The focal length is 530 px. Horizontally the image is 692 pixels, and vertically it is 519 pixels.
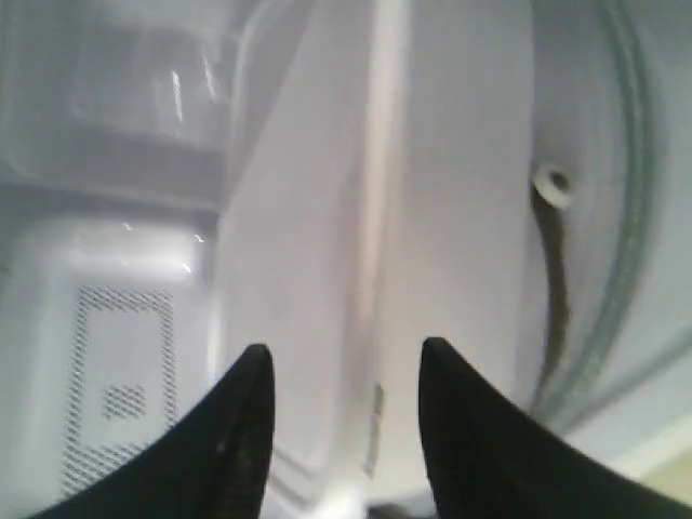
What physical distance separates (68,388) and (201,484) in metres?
0.251

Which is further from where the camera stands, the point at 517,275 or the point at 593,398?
the point at 517,275

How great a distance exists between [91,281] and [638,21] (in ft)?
0.985

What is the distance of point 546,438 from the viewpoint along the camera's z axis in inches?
3.14

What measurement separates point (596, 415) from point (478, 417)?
0.091 m

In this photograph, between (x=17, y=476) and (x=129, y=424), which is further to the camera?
(x=129, y=424)

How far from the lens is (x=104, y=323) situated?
1.016 feet

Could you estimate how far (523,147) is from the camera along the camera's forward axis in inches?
7.09

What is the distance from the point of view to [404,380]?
0.163 meters

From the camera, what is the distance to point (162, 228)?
34.1 centimetres

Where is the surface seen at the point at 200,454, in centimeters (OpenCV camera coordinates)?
(-1.9, 2.9, 7.3)

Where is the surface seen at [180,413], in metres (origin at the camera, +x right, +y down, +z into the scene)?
(-0.090, 0.097, 0.295)

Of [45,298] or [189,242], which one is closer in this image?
[45,298]

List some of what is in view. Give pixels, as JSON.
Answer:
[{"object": "roller ring", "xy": [633, 215]}]

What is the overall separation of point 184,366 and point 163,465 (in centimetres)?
26.1

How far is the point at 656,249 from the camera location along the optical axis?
14.7 centimetres

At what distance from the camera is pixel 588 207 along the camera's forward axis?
0.161 metres

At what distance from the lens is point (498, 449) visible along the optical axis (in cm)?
7.5
